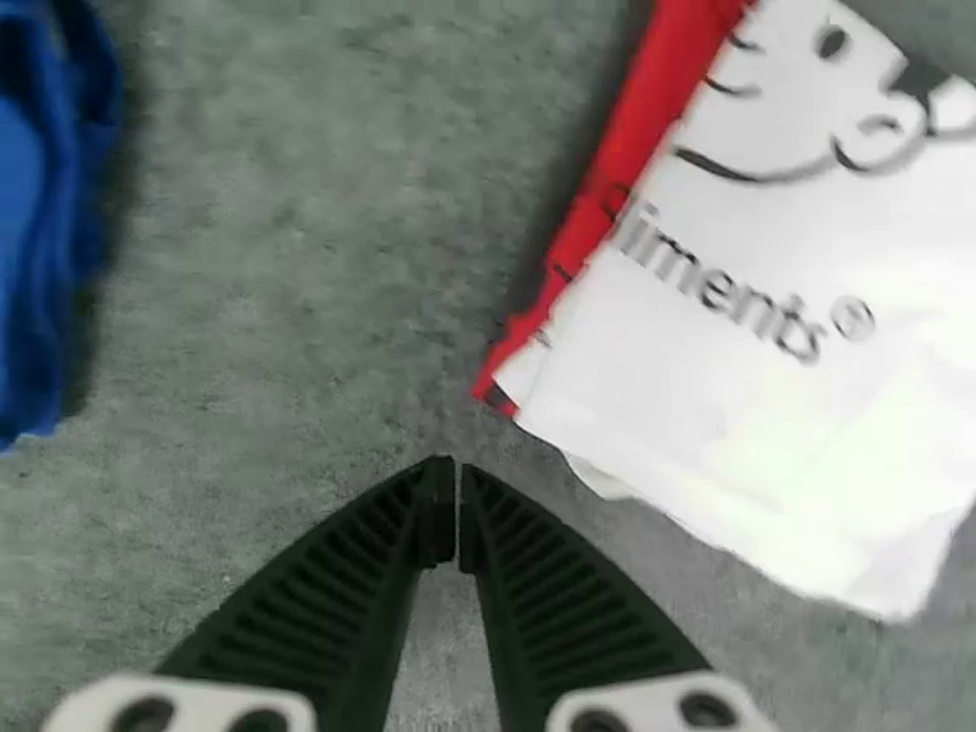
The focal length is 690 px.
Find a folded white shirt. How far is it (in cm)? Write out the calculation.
Position in the image: (748, 334)
Edge pixels: (684, 527), (909, 59)
Apparent span = √((909 - 684)² + (527 - 59)²) = 519 px
Real span ≈ 15.8 cm
Distance from the camera = focal length × real span / apparent span = 690 × 15.8 / 519 = 21.0 cm
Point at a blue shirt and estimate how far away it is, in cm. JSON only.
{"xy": [38, 227], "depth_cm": 22.1}
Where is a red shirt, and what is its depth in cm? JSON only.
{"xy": [610, 200], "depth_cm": 23.1}
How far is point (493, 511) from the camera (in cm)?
11.9
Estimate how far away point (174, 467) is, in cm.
25.7
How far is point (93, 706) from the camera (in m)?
0.069
